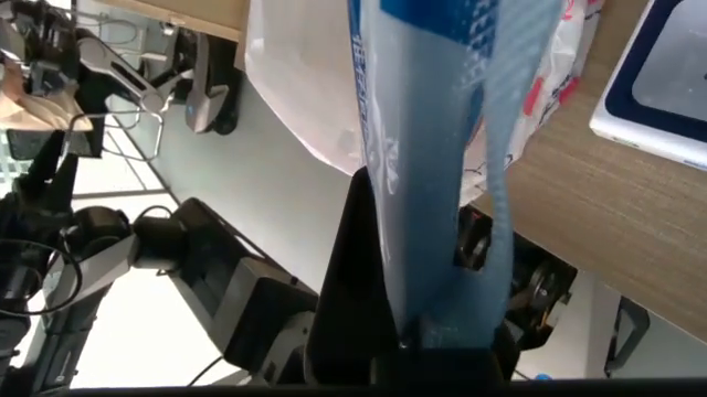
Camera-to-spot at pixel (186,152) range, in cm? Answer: Maybe 260cm.
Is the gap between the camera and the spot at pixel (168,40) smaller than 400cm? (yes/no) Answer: yes
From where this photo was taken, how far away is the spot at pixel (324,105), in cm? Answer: Close to 35cm.
